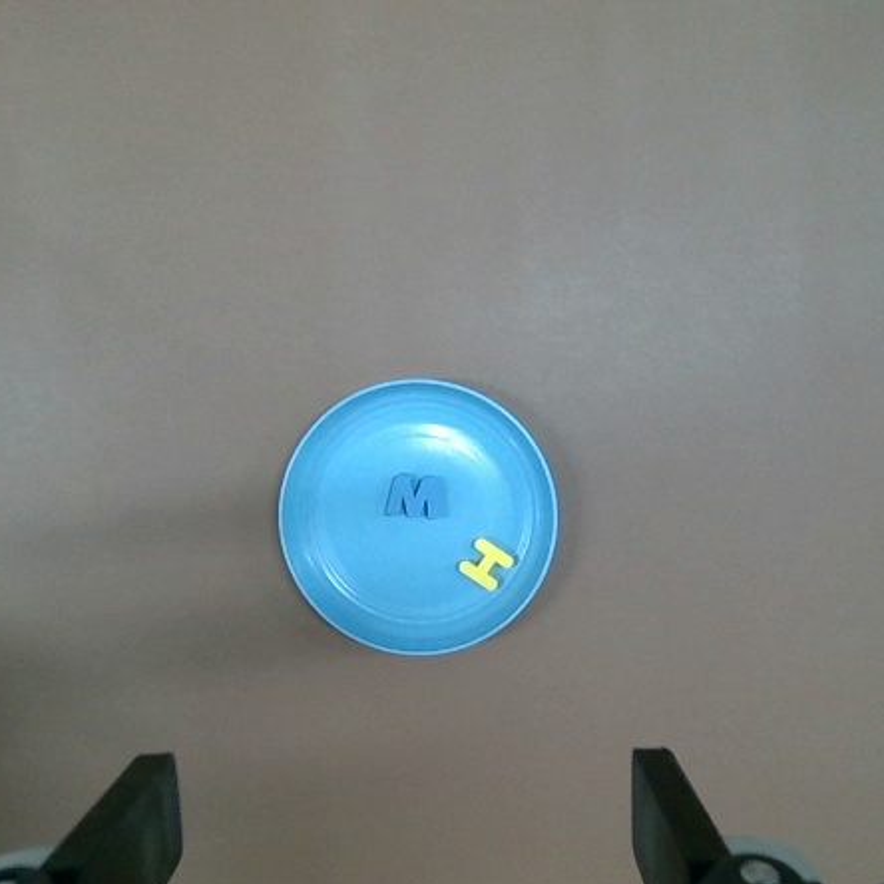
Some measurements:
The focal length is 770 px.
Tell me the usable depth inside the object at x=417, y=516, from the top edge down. Around 1.5cm
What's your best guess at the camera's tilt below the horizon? Around 86 deg
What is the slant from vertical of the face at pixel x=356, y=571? Around 86 deg
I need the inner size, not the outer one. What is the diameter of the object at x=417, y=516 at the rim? Around 18.6cm
